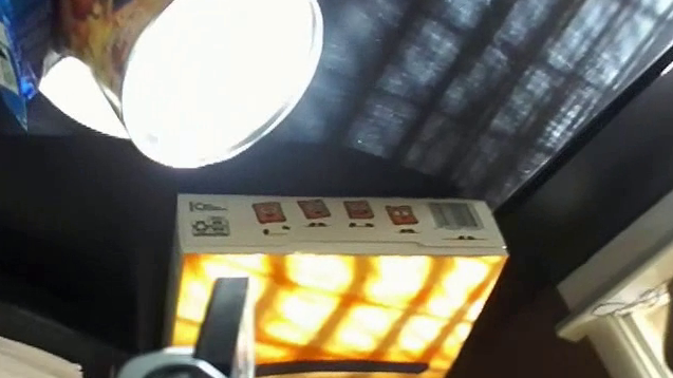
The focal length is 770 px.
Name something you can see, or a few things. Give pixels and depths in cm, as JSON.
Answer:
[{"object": "orange box", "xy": [337, 301], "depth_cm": 45.8}, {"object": "small blue packet", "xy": [21, 26], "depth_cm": 27.2}]

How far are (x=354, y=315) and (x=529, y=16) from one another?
0.20m

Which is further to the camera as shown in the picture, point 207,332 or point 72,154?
point 72,154

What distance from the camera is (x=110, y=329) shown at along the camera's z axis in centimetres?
48.6

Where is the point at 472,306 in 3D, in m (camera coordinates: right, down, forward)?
(0.086, 0.075, 0.489)

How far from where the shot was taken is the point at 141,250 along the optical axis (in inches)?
18.63

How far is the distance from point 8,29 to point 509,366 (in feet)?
3.40

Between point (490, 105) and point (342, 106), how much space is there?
0.09m

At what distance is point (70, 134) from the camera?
40.5 centimetres

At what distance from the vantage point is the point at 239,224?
0.44 metres

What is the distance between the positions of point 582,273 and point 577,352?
0.412 feet

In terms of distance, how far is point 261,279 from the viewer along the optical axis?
433mm

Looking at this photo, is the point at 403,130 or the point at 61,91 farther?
the point at 403,130

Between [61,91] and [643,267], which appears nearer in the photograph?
[61,91]

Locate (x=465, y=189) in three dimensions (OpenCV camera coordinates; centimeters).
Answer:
(8.2, 0.1, 49.9)

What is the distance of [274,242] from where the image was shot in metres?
0.43

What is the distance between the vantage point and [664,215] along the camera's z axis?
0.96 meters

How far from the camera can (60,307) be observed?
464 millimetres
